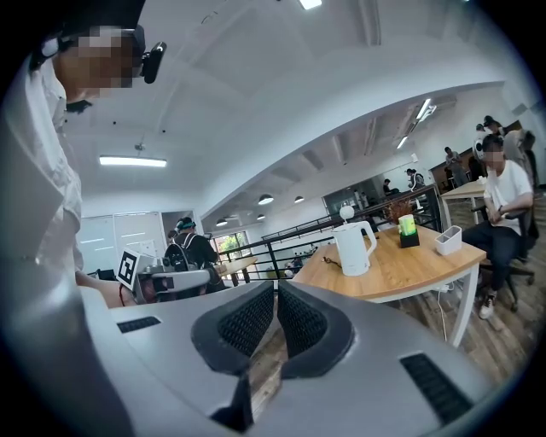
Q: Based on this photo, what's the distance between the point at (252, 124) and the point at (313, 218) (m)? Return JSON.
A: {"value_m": 5.064}
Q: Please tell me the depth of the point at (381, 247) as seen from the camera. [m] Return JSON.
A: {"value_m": 0.730}
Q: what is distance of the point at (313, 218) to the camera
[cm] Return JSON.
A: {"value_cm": 628.2}
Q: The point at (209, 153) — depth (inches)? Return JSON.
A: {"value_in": 120.7}
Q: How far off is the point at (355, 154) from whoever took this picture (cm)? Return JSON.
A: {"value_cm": 530.3}
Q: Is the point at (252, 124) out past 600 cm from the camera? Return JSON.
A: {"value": false}
